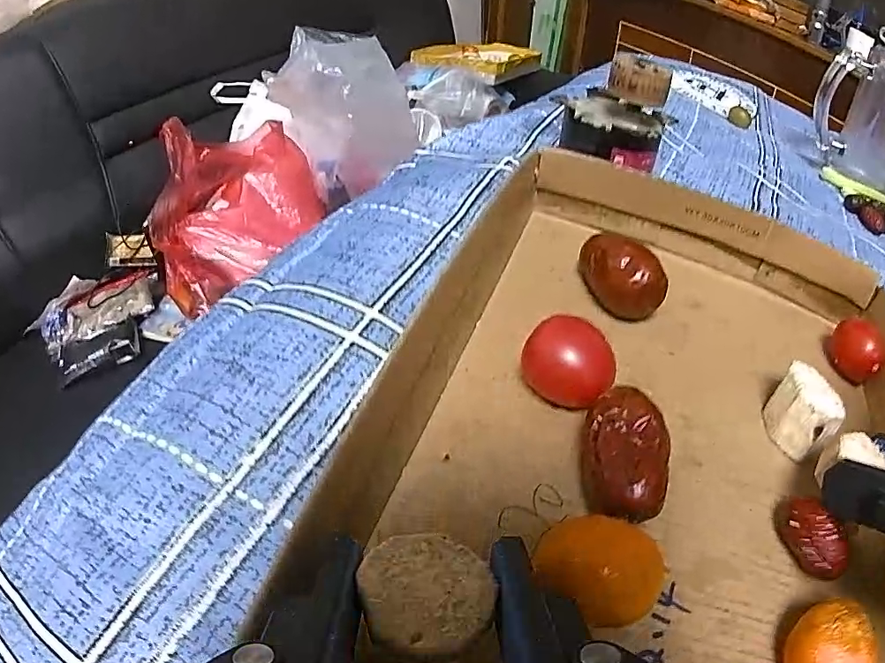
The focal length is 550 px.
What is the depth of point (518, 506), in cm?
16.1
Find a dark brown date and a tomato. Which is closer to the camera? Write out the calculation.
Dark brown date: pixel (625, 445), depth ~ 14.8 cm
Tomato: pixel (566, 357), depth ~ 16.8 cm
Compare the depths: 14.8 < 16.8
Closer to the camera: dark brown date
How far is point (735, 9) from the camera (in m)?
0.697
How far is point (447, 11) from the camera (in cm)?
105.4
